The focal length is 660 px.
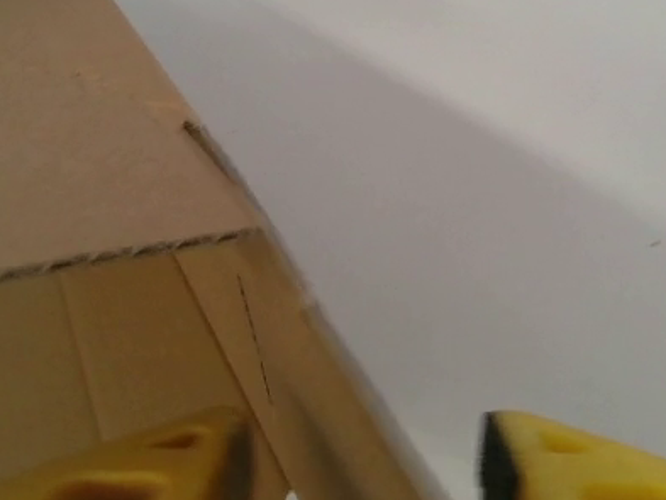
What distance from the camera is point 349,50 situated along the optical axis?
383 millimetres

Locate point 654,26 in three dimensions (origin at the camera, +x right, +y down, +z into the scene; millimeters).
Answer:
(203, -140, 395)

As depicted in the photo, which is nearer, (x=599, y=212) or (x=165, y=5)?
(x=599, y=212)

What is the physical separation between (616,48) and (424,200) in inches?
6.49

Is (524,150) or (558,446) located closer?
(558,446)

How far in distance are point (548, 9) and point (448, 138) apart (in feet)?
0.399

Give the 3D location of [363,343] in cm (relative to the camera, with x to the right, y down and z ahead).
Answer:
(1.5, 4.3, 31.4)

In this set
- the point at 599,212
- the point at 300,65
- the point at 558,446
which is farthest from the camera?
the point at 300,65

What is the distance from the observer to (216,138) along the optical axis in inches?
14.07

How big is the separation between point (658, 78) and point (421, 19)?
14.7 centimetres

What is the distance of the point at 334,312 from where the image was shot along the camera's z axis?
31.9 cm

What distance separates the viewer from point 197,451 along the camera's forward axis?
0.080 m

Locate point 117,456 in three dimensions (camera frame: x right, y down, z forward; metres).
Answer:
(-0.025, 0.023, 0.079)

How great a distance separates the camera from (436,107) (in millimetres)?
367

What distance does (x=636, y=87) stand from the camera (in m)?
0.376

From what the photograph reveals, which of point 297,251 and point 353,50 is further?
point 353,50

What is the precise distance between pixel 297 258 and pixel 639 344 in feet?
0.559

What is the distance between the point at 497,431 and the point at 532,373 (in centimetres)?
23.4

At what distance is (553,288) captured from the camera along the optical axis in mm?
325

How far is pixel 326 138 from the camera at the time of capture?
0.358m

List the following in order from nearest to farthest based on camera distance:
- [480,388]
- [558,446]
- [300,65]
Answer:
1. [558,446]
2. [480,388]
3. [300,65]

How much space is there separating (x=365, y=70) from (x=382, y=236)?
106mm

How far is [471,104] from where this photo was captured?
0.369m
